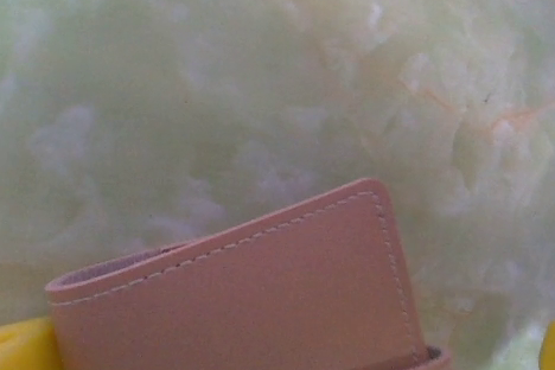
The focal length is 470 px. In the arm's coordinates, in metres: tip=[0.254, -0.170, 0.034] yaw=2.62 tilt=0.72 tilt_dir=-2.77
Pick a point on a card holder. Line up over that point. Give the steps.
Card holder: pixel (268, 333)
Going straight down, the gripper lands at: (300, 307)
Gap right in the image: about -0.007 m
Gap up in the image: about -0.004 m
Image right, in the arm's axes = (cos(yaw), sin(yaw)) = (cos(2.62), sin(2.62)) = (-0.867, 0.498)
Image up, in the arm's axes = (-sin(yaw), cos(yaw)) = (-0.498, -0.867)
Move = gap right * image right + gap up * image up = -0.007 * (-0.867, 0.498) + (-0.004) * (-0.498, -0.867) = (0.008, 0.000) m
Target = tip + move = (0.254, -0.170) + (0.008, 0.000) = (0.262, -0.170) m
Length of the move = sqrt(0.008^2 + 0.000^2) = 0.008 m
Already lined up (within 0.02 m)? 0.008 < 0.02, so yes
